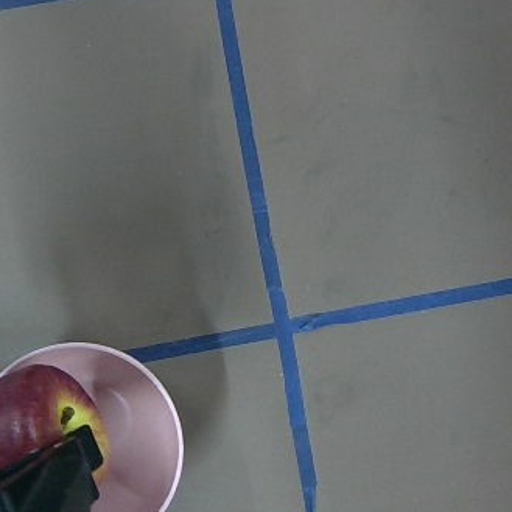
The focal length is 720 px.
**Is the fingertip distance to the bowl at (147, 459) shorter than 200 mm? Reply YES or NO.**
NO

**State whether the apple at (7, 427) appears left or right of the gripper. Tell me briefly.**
The apple at (7, 427) lies to the gripper's left.

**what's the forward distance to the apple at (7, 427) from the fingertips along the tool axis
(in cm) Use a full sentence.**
Measured along the approach axis, the fingertips are short of the apple at (7, 427) by 18.2 cm.

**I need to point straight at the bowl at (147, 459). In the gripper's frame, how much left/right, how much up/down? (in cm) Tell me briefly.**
You'd move 7.8 cm left and 12.4 cm down.

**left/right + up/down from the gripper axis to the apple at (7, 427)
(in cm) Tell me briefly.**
Shift 13.2 cm left and 6.6 cm down.

